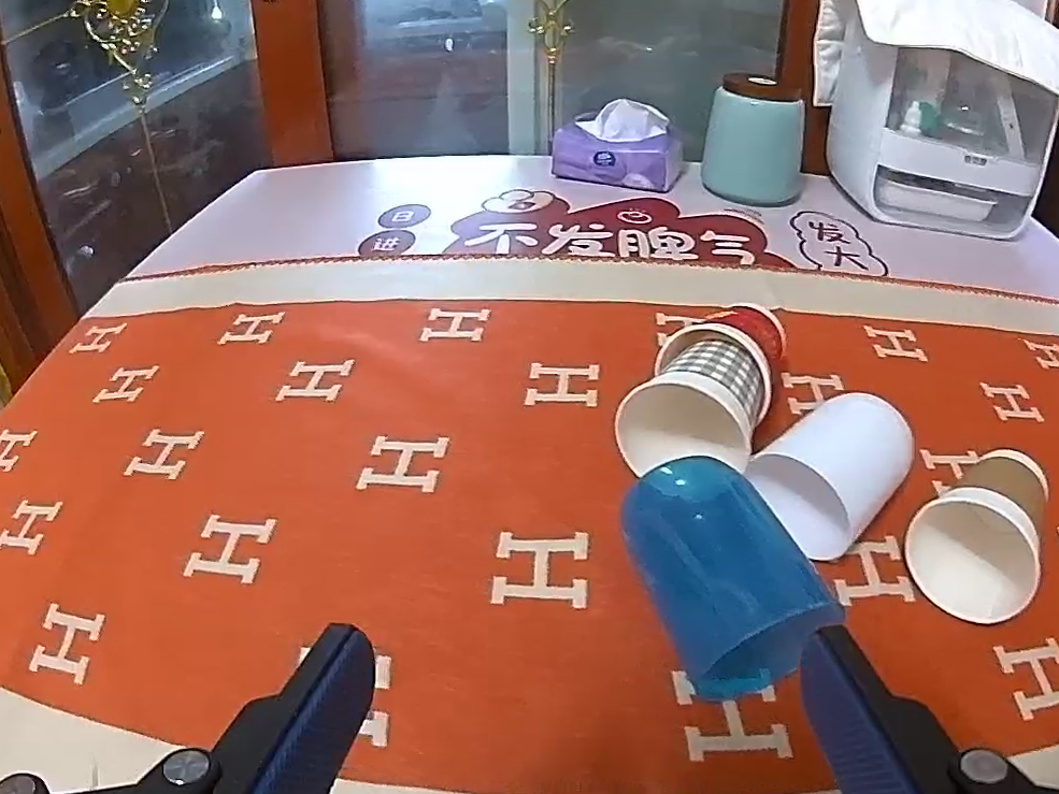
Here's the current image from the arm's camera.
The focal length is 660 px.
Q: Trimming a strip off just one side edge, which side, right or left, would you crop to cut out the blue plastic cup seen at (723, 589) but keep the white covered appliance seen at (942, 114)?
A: left
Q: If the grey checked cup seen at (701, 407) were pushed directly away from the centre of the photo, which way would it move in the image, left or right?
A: right
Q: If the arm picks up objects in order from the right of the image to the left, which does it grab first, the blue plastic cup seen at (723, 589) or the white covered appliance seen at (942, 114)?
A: the white covered appliance
